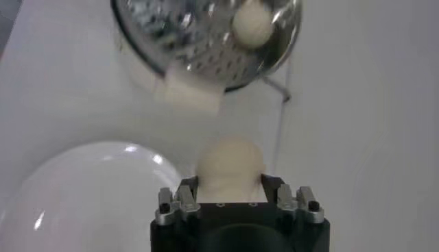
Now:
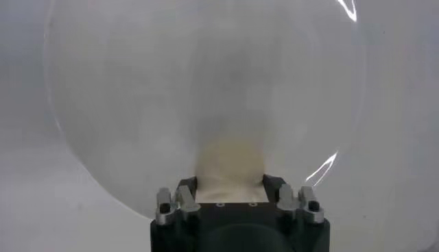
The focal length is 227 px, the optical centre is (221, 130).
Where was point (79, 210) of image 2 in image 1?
out of view
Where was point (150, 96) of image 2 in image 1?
[62, 227]
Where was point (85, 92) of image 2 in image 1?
[21, 223]
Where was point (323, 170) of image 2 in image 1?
out of view
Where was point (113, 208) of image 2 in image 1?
out of view
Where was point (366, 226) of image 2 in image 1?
out of view
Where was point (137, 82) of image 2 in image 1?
[56, 218]
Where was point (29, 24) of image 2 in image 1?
[4, 183]
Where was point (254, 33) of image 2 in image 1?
[133, 197]
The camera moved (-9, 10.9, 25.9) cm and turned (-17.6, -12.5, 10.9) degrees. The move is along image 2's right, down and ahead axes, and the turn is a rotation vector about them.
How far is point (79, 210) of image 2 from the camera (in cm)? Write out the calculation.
Same point in image 1: out of view, so can't triangulate
Depth by eye ~ 22.6 cm
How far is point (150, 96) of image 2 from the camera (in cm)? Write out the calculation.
Same point in image 1: (62, 227)
Lens distortion: small
With the camera's turn undone = (62, 227) rotated by (17.6, 12.5, -10.9) degrees = (147, 165)
Disparity in y = 165 - 96 = 69 px
Pixels from centre = 165 - 130 = 35 px
Depth = (focal length * move down - pixels from centre * move ahead) / disparity = (227 * 10.9 - 35 * 25.9) / 69 = (2474.3 - 906.5) / 69 = 1567.8 / 69 = 22.7 cm
